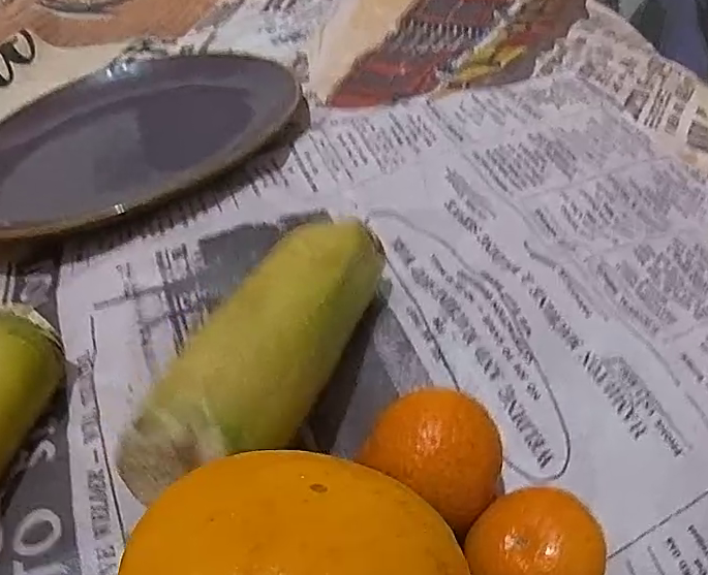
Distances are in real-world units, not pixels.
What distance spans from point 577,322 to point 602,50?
0.253 metres

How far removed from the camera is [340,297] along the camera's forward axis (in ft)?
0.607

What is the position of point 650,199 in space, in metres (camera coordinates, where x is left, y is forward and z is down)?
(-0.126, 0.252, -0.043)

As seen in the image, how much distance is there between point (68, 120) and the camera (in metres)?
0.348

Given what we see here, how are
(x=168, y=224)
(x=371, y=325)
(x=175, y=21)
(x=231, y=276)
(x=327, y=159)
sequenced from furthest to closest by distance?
(x=175, y=21) → (x=327, y=159) → (x=168, y=224) → (x=231, y=276) → (x=371, y=325)

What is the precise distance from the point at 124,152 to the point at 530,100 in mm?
209

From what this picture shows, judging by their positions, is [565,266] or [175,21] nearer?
[565,266]

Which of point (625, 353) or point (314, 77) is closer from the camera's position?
point (625, 353)

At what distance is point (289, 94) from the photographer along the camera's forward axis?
31.1 centimetres

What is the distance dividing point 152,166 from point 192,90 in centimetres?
8.1

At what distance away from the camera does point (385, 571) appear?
0.288 feet

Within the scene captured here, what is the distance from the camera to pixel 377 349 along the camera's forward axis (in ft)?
0.657

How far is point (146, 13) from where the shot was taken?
1.711 ft

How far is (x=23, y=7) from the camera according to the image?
1.746 feet

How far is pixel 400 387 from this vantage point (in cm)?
18.7

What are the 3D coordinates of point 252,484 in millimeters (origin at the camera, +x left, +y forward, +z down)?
(16, 98, 31)

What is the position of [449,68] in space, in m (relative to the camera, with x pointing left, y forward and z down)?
(-0.056, 0.353, -0.128)

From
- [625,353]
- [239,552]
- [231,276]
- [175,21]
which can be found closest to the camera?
[239,552]

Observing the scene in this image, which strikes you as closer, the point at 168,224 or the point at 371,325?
the point at 371,325

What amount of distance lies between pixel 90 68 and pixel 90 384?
0.347 m

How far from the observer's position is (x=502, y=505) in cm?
13.4

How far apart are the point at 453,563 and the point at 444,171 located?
20.0 centimetres

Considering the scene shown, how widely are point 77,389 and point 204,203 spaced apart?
0.338 ft
